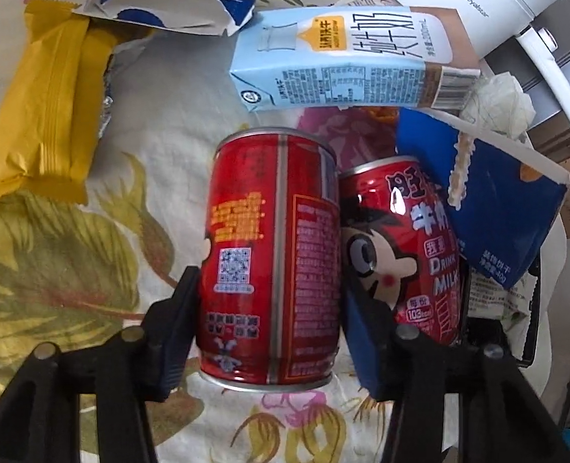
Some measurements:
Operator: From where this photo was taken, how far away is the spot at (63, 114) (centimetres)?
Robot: About 9.6 centimetres
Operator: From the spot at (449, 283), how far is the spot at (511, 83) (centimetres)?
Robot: About 10.0 centimetres
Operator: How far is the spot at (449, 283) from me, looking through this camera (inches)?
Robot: About 4.5 inches
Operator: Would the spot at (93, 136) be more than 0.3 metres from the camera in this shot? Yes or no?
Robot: No
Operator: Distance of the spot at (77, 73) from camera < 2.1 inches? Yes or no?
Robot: No
